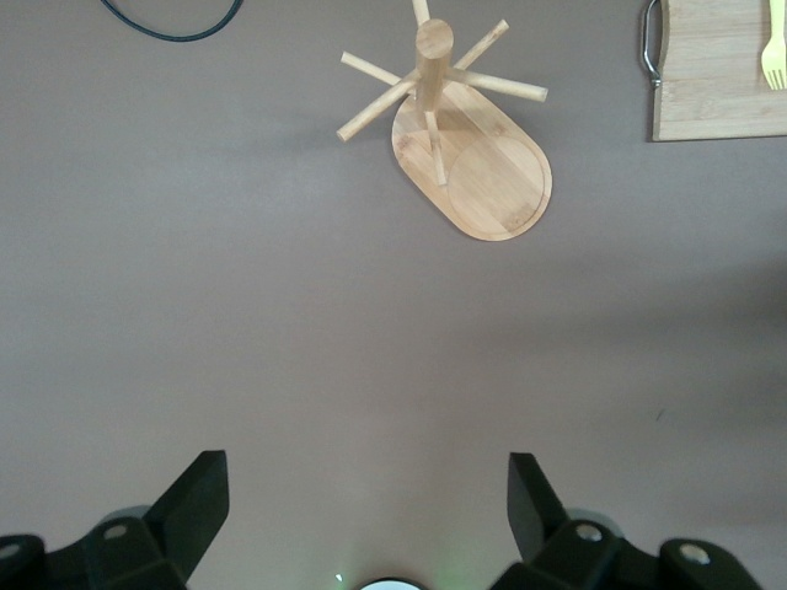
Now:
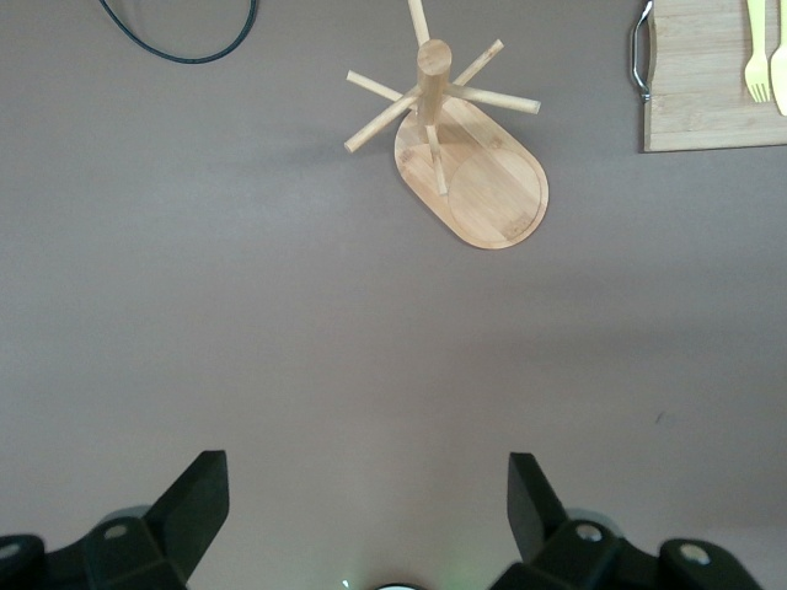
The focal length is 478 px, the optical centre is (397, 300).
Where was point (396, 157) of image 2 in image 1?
[393, 144]
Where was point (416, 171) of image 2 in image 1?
[414, 159]
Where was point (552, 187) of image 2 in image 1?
[556, 177]
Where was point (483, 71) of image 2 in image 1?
[487, 54]
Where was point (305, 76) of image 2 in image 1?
[299, 57]
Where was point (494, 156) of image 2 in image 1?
[496, 144]
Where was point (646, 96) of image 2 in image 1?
[656, 82]
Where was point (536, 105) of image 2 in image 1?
[543, 92]
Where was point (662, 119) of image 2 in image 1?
[672, 107]
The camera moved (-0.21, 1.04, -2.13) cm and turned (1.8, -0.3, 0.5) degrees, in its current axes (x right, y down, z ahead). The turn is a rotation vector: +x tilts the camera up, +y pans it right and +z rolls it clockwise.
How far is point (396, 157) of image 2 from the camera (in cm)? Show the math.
Same point in image 1: (393, 144)
Lens distortion: small
Without the rotation = (393, 144) rotated by (-1.8, 0.3, -0.5) degrees = (394, 160)
Shift in y = 160 − 157 = 3 px, too small to triangulate
Depth by eye ≈ 61.2 cm
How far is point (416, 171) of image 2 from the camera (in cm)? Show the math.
Same point in image 1: (414, 159)
Lens distortion: small
Without the rotation = (414, 159) rotated by (-1.8, 0.3, -0.5) degrees = (415, 175)
Shift in y = 175 − 171 = 4 px, too small to triangulate
Depth by eye ≈ 61.4 cm
